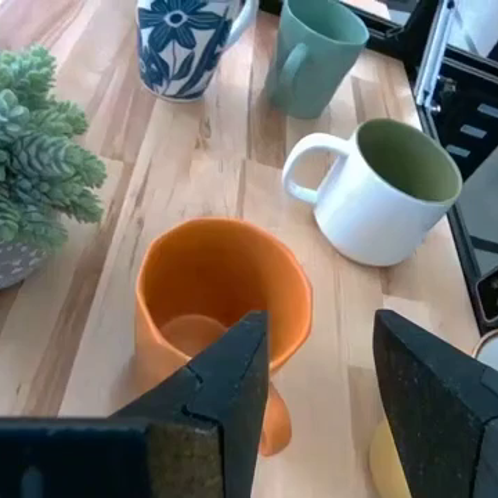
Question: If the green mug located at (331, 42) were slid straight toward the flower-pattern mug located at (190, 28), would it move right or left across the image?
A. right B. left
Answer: B. left

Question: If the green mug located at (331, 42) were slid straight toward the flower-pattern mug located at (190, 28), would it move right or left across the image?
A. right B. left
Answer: B. left

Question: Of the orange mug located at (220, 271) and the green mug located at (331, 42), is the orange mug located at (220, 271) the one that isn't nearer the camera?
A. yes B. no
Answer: B. no

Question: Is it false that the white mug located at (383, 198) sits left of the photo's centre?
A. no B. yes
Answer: B. yes

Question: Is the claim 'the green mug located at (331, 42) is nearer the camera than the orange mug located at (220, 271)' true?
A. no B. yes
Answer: A. no

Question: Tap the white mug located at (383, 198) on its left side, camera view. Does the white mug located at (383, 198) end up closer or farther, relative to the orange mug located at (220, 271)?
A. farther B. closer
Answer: A. farther

